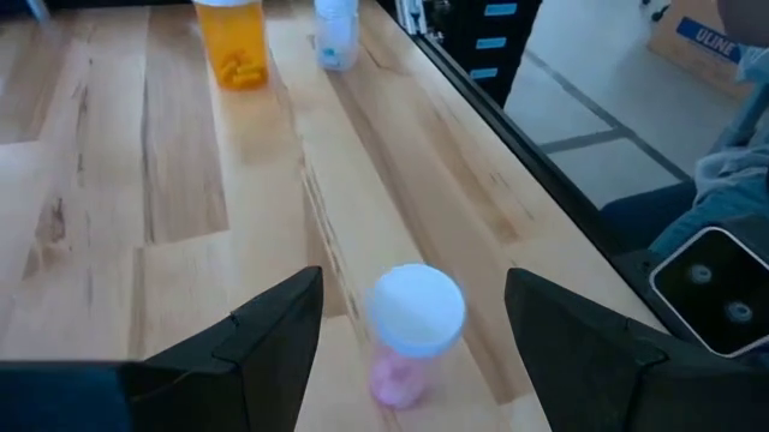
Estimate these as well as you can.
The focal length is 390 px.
1. Exchanging the pink bottle at (415,300) with the yellowish bottle at (238,65), does the yellowish bottle at (238,65) travel toward the image's right or left side?
Right
2. To close up the packing gap between the gripper and the white-capped bottle at (345,24), which direction should the white-capped bottle at (345,24) be pushed, as seen from the camera, right or left?
Right
3. If this photo were printed on thin paper and viewed from the printed side, on which side would the yellowish bottle at (238,65) be: right or left?
Left
4. If you pan a magnifier upward starting at the photo's bottom edge, which of the yellowish bottle at (238,65) or the pink bottle at (415,300) does it pass over first?
The pink bottle
5. If pixel rows were numbered from the bottom of the photo upward, which of the pink bottle at (415,300) or the yellowish bottle at (238,65) would sit on a higher-numbered row?
The yellowish bottle
